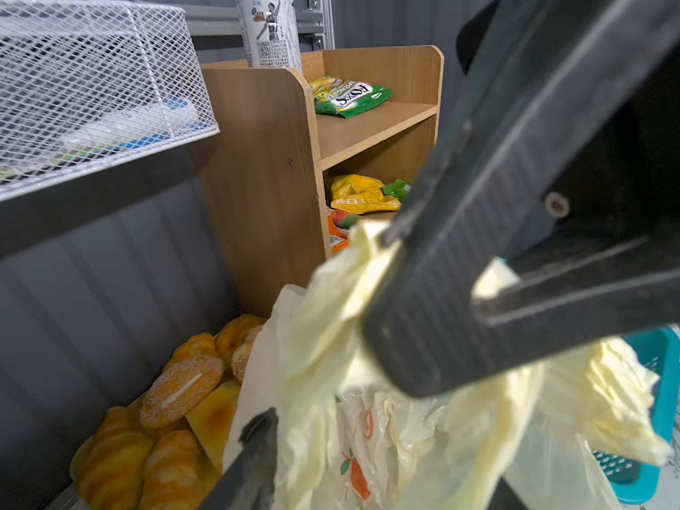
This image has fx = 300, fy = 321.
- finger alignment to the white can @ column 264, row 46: 8.9 cm left, then 13.6 cm up
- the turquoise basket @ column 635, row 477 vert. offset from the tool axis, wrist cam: 19.5 cm down
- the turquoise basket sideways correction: 25.4 cm right
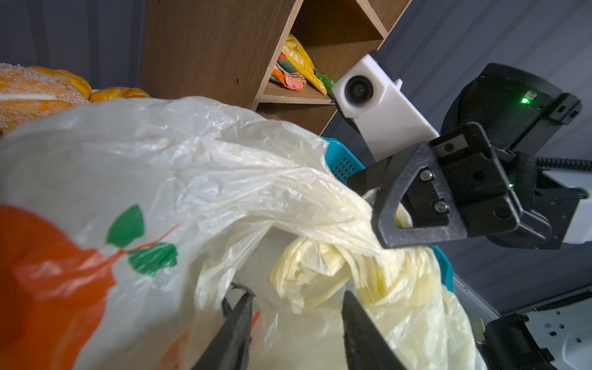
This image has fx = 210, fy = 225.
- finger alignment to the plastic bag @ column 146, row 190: 5.8 cm left, then 4.9 cm up
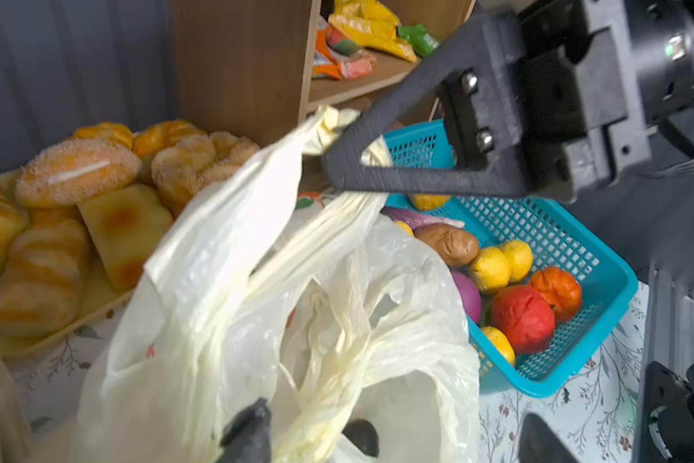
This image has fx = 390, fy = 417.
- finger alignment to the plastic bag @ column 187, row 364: 5.7 cm left, then 0.1 cm up
